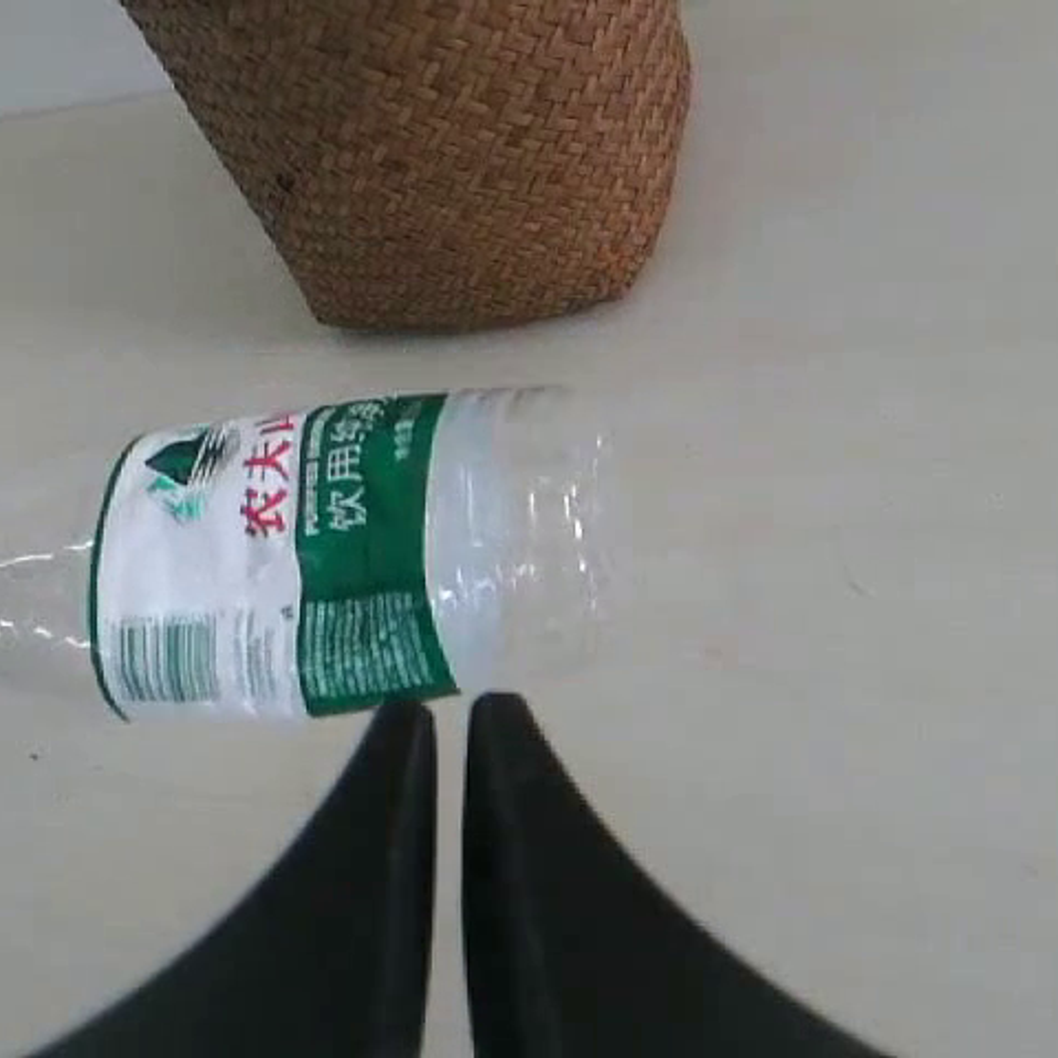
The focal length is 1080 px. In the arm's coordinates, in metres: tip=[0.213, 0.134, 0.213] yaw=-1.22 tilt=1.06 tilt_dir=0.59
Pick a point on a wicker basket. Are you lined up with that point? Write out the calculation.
Wicker basket: pixel (452, 164)
Where the gripper would land if it went straight down: below the picture
Error right in the picture: about -0.050 m
Error up in the picture: about 0.295 m
Picture right, in the arm's axes = (cos(yaw), sin(yaw)) = (cos(-1.22), sin(-1.22)) = (0.344, -0.939)
Picture up, in the arm's axes = (-sin(yaw), cos(yaw)) = (0.939, 0.344)
Move = error right * picture right + error up * picture up = -0.050 * (0.344, -0.939) + 0.295 * (0.939, 0.344) = (0.260, 0.148) m
Goal = tip + move = (0.213, 0.134) + (0.260, 0.148) = (0.473, 0.282) m
Length of the move = sqrt(0.260^2 + 0.148^2) = 0.299 m
Lined up (within 0.02 m)? 0.299 >= 0.02, so no
